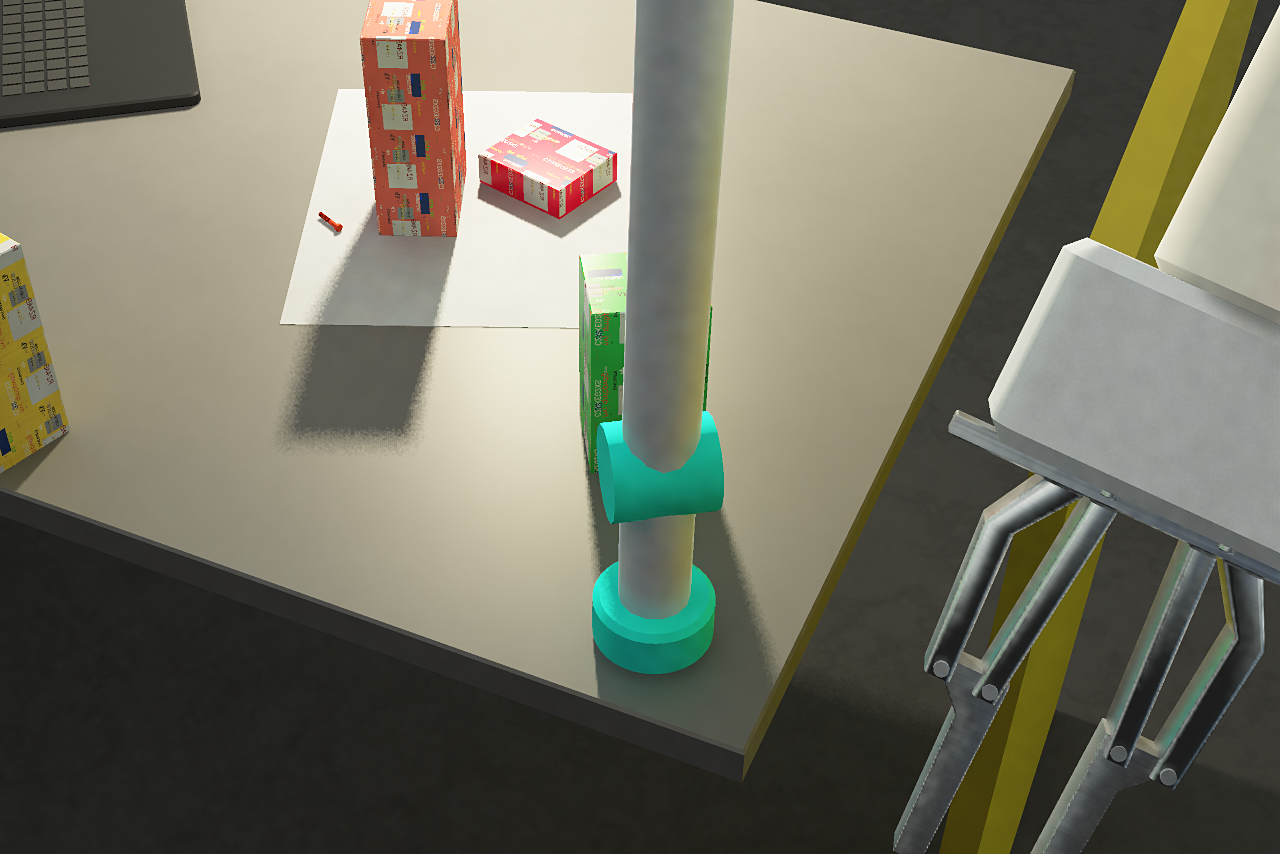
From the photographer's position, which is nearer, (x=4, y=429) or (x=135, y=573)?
(x=4, y=429)

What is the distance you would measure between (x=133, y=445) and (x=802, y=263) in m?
0.52

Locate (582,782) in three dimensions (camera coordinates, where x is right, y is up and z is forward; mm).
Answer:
(-68, -423, 2009)

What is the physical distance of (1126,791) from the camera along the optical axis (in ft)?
6.62

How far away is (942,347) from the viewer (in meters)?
1.26

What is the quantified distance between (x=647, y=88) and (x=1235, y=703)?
5.363 ft

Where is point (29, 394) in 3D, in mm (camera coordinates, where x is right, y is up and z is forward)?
(-404, 22, 1117)

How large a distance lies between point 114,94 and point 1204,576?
1229 millimetres

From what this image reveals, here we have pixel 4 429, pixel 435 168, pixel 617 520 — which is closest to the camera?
pixel 617 520

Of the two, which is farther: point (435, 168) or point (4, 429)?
point (435, 168)

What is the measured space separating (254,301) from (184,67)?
0.35 metres

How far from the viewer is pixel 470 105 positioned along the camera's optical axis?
1.50m

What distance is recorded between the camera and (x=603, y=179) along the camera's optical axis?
4.567ft

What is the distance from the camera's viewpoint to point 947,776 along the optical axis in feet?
1.60

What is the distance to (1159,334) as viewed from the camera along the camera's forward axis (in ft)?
1.45

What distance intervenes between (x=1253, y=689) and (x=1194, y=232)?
1.85m

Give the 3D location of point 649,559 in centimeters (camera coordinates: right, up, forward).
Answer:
(0.5, -7.5, 96.2)

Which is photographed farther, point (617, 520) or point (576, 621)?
point (576, 621)

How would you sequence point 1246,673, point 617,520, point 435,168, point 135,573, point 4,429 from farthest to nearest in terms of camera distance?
point 135,573, point 435,168, point 4,429, point 617,520, point 1246,673

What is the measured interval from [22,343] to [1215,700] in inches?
33.41

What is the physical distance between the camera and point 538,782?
6.587 feet

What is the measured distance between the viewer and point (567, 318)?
4.158 feet

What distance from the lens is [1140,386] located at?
444 millimetres
